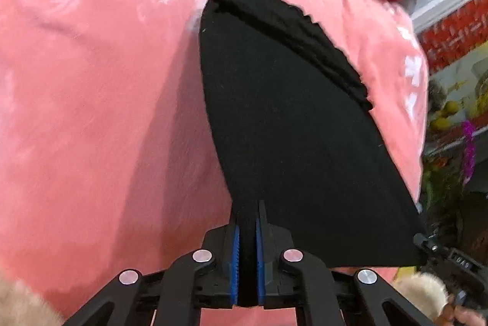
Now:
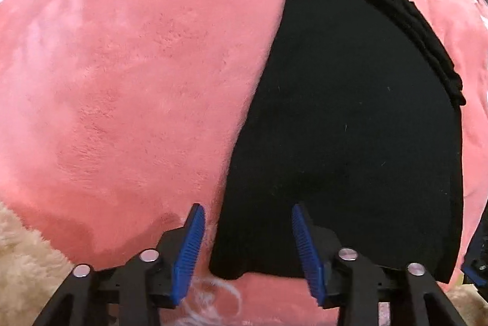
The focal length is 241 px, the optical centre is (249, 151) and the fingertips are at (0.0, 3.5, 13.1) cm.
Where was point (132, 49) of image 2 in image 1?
[59, 130]
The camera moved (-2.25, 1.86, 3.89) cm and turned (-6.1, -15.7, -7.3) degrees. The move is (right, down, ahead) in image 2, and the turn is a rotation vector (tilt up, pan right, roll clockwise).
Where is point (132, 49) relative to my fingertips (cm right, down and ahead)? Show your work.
Same point in image 1: (59, 130)
Lens distortion: too large to triangulate
Estimated depth ~ 13.7 cm
Right of the camera ~ -7.9 cm
Down from the camera ~ -6.8 cm
Offset = (right, down, depth) - fingertips = (-7.9, -6.8, 13.7) - (0.0, 3.5, 13.1) = (-7.9, -10.3, 0.6) cm
Between the fingers? no
